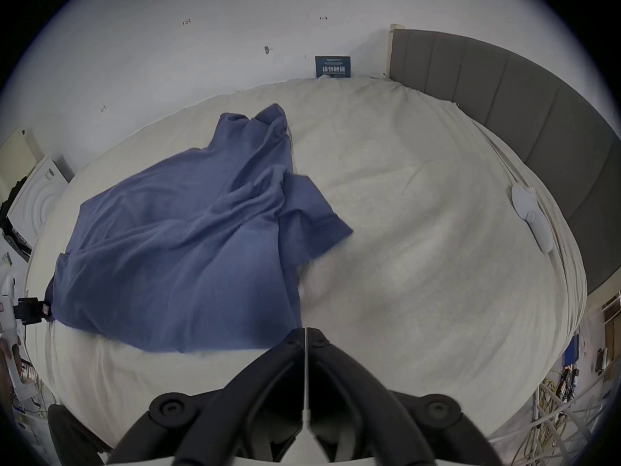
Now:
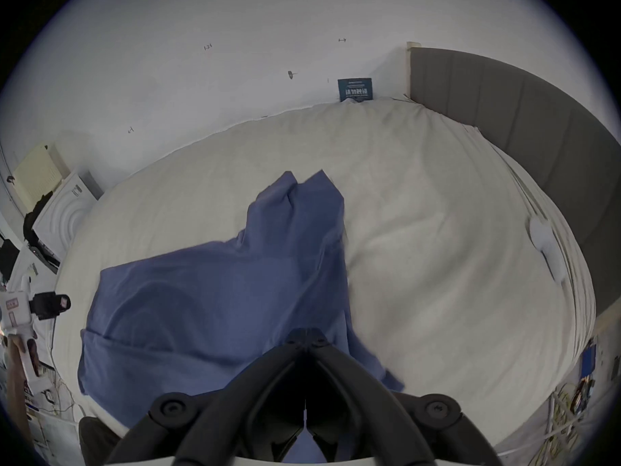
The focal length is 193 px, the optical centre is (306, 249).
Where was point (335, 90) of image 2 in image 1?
[311, 66]
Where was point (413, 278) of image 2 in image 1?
[376, 228]
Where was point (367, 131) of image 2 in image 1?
[338, 99]
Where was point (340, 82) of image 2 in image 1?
[317, 58]
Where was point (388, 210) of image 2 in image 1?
[350, 161]
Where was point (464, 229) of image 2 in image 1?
[437, 185]
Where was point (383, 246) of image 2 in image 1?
[342, 195]
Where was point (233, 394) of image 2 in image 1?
on the gripper
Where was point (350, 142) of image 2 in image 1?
[317, 106]
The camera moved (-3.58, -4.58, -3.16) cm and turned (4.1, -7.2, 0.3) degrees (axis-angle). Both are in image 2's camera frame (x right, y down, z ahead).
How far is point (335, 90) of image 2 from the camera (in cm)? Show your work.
Same point in image 1: (311, 66)
Lens distortion: too large to triangulate
Estimated depth ≈ 75.0 cm
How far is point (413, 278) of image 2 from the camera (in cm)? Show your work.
Same point in image 1: (376, 228)
Lens distortion: too large to triangulate
Estimated depth ≈ 22.0 cm
